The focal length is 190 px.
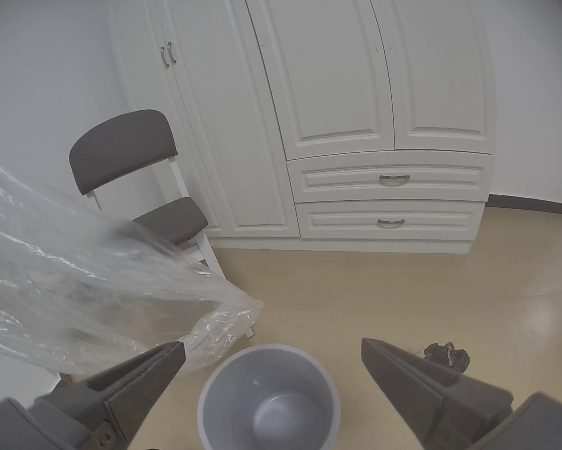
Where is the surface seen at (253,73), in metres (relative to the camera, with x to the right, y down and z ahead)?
(-0.091, -0.556, 0.608)

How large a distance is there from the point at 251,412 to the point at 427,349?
43.8 centimetres

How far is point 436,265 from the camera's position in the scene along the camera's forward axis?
26.51 inches

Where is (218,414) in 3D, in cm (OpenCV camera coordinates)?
(-11.1, 33.9, 23.8)

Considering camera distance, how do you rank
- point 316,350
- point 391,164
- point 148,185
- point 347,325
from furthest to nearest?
point 148,185, point 391,164, point 347,325, point 316,350

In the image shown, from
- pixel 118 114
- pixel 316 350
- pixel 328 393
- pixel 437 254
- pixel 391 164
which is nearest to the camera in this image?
pixel 328 393

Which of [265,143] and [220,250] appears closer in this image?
[265,143]

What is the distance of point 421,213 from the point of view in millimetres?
668

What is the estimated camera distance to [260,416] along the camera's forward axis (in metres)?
0.342

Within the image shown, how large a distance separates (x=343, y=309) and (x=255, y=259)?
0.526 m

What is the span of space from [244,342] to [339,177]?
26.87 inches

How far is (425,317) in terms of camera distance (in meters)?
0.495

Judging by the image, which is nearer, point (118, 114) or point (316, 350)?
point (316, 350)

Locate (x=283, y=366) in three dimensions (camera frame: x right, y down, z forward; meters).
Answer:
(0.009, 0.274, 0.317)

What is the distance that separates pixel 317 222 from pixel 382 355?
0.794 meters

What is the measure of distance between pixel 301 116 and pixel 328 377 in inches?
29.25

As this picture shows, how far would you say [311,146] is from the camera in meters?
0.693

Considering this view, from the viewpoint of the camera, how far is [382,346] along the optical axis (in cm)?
7.2

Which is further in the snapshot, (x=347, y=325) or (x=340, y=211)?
(x=340, y=211)

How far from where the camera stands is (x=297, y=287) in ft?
2.459

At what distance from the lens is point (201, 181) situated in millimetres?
922

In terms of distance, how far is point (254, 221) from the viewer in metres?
0.953

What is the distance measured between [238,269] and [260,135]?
0.625 metres
